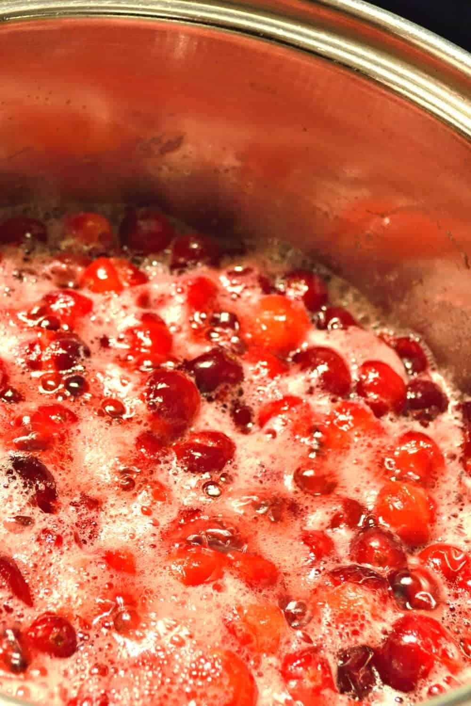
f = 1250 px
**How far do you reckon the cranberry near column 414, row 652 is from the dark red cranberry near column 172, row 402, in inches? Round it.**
3 inches.

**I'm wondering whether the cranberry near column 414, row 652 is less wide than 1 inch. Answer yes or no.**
Yes.

